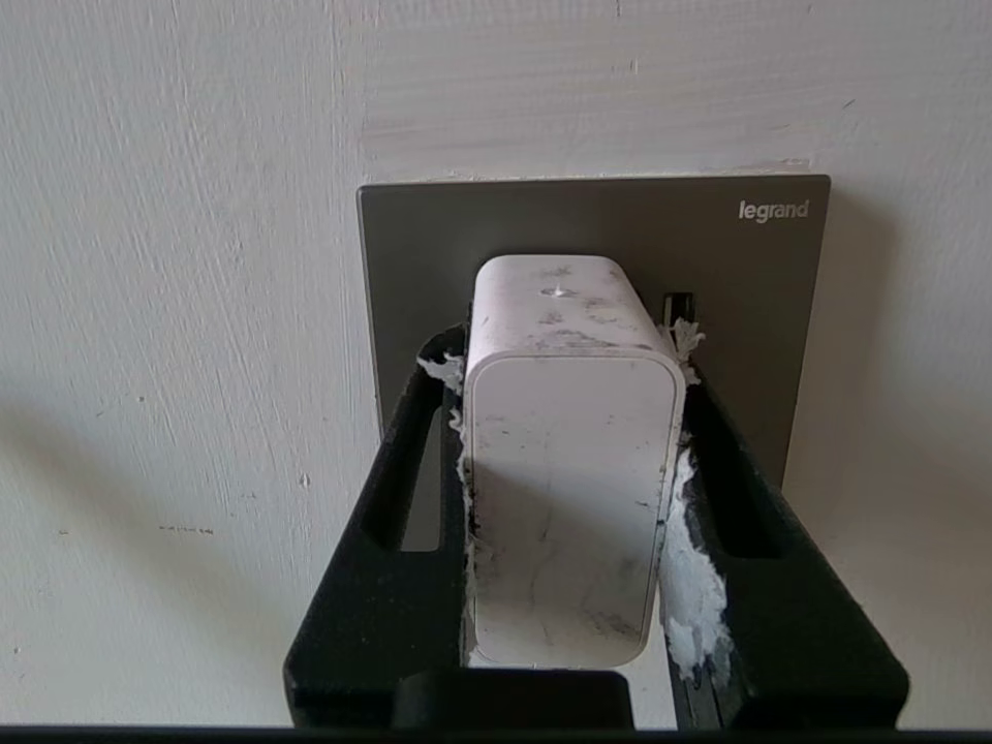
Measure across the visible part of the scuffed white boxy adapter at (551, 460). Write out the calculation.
Real size ~ 3.1 cm
Opposite edges: (467, 456), (674, 467)
Apparent size = sqrt((674 - 467)**2 + (467 - 456)**2) = 207 px
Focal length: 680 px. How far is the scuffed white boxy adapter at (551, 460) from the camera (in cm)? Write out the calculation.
Depth = focal length * real size / apparent size = 680 * 3.1 / 207 = 10.2 cm
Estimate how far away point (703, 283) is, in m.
0.14
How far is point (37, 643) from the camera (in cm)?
19.1
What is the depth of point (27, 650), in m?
0.19
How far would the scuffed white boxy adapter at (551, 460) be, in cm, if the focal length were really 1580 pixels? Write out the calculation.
Depth = focal length * real size / apparent size = 1580 * 3.1 / 207 = 23.7 cm
